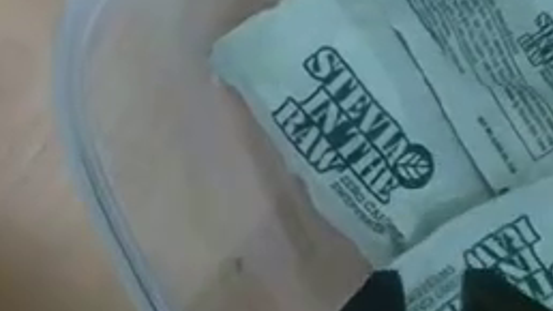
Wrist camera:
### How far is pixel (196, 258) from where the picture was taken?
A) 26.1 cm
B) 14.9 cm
B

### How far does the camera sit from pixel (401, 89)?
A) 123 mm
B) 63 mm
A

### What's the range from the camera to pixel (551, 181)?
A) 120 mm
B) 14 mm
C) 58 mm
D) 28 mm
A

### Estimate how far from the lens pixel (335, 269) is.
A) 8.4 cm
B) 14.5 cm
B

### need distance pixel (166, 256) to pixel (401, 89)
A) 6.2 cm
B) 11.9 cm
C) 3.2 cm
A

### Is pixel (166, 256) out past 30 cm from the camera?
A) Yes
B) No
B

